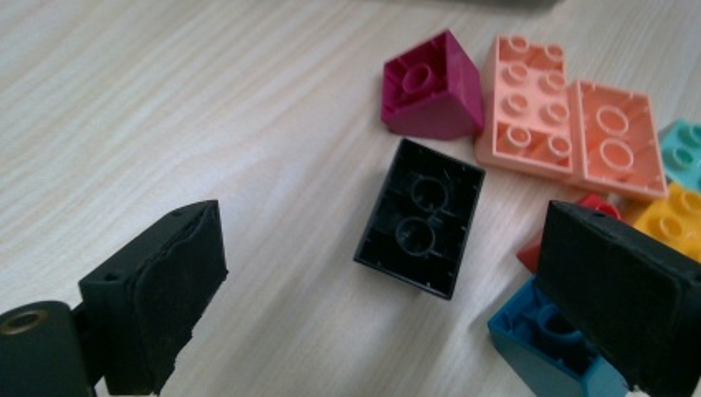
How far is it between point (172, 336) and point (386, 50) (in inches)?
6.07

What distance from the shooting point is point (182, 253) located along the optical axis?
73mm

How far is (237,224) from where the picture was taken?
0.134 metres

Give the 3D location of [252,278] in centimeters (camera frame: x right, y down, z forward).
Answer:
(-3.5, 2.8, 12.7)

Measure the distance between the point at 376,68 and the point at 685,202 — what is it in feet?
0.445

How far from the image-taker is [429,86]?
0.141 meters

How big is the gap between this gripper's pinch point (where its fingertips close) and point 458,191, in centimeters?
3.2

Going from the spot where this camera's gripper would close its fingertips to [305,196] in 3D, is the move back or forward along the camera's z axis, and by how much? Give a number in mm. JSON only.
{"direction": "forward", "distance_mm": 28}

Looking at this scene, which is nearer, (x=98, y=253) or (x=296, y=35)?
(x=98, y=253)

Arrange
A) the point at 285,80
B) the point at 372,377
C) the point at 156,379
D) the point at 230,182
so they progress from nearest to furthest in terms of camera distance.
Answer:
the point at 156,379
the point at 372,377
the point at 230,182
the point at 285,80

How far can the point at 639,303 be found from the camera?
0.064 metres

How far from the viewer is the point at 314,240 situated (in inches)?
5.29

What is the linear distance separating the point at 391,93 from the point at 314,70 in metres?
0.038

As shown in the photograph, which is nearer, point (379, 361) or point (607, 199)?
point (379, 361)

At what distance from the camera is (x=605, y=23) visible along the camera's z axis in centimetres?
19.9

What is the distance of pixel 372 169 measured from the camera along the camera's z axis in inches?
5.85

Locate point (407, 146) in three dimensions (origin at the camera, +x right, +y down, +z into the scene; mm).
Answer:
(20, -18, 125)

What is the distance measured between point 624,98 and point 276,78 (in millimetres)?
149

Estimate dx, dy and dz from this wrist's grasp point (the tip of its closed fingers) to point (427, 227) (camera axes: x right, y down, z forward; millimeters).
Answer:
(15, 2, 3)

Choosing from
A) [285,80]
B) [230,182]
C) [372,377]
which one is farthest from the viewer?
[285,80]

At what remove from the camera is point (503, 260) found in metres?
0.139

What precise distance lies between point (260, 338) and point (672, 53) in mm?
253

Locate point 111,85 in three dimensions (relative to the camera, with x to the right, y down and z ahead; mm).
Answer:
(-102, -49, 152)

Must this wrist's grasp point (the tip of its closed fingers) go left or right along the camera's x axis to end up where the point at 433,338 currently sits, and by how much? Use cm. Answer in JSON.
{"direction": "right", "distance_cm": 2.0}

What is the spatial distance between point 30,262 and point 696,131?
0.259 m

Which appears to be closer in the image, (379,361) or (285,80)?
(379,361)

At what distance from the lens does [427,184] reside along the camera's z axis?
4.87 inches
